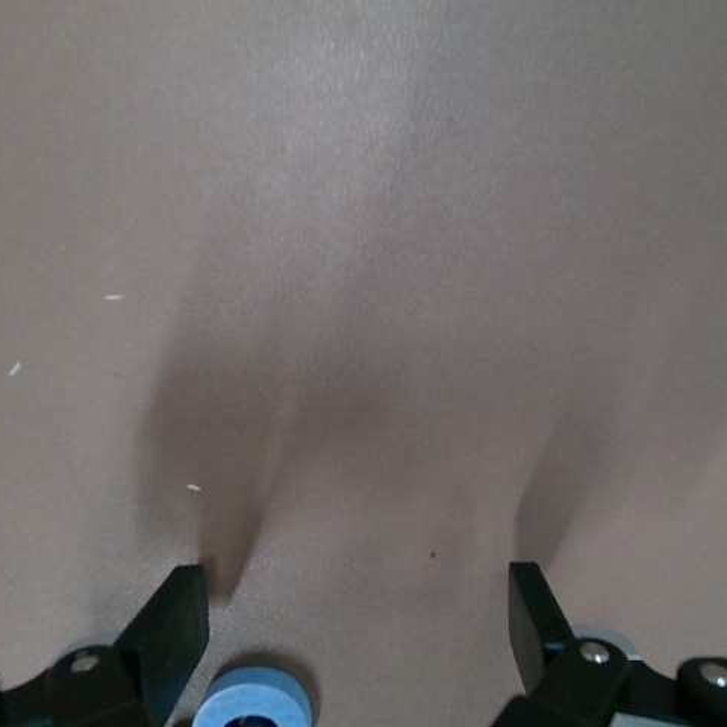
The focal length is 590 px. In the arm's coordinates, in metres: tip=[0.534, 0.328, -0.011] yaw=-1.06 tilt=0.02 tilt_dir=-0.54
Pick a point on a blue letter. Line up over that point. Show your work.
Blue letter: at (253, 705)
Where the gripper would land: (357, 579)
Error right in the picture ≈ -0.027 m
Error up in the picture ≈ -0.026 m
Picture right, in the arm's axes = (cos(yaw), sin(yaw)) = (cos(-1.06), sin(-1.06)) = (0.489, -0.872)
Picture up, in the arm's axes = (-sin(yaw), cos(yaw)) = (0.872, 0.489)
Move = error right × picture right + error up × picture up = -0.027 × (0.489, -0.872) + (-0.026) × (0.872, 0.489) = (-0.036, 0.011) m
Target = tip + move = (0.534, 0.328) + (-0.036, 0.011) = (0.498, 0.339) m
Length of the move = √((-0.036)² + 0.011²) = 0.038 m
Lined up to begin with (within 0.02 m)? 0.038 ≥ 0.02, so no
